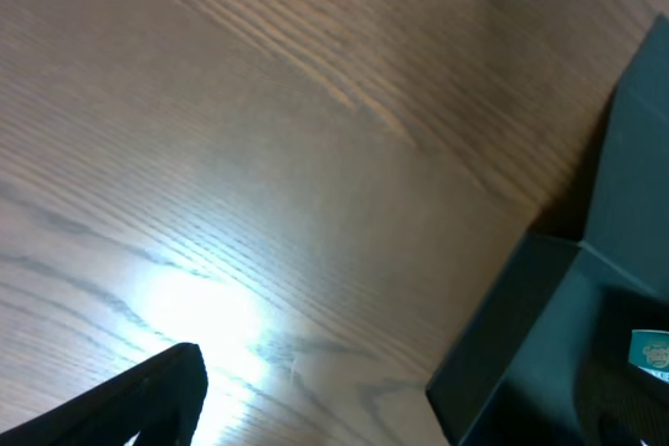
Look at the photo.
Question: The teal box at (665, 353) - right of the hand or not?
Answer: yes

Question: Along the direction of approach, how far does the teal box at (665, 353) lie ahead of the tips? A rough figure will do.
Answer: 18 cm

